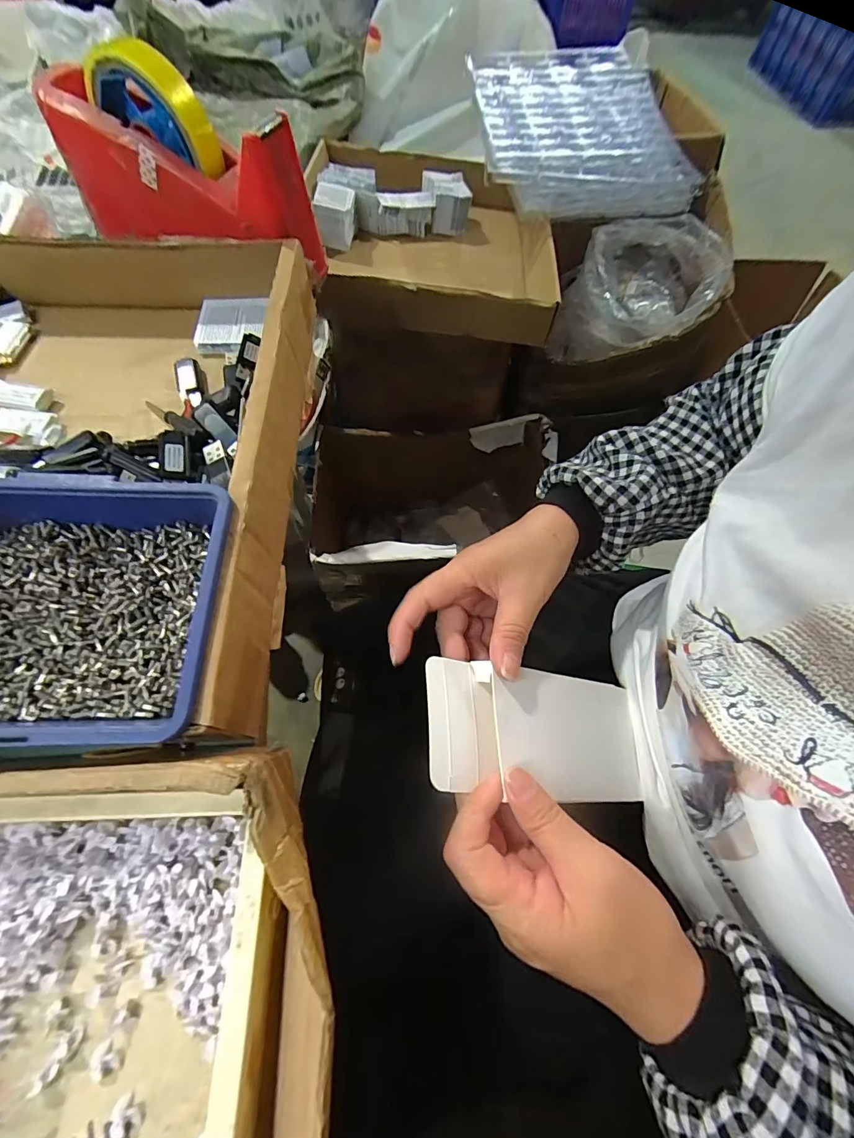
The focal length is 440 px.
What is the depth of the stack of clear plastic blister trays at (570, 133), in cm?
66.4
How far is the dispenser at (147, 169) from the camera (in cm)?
32.6
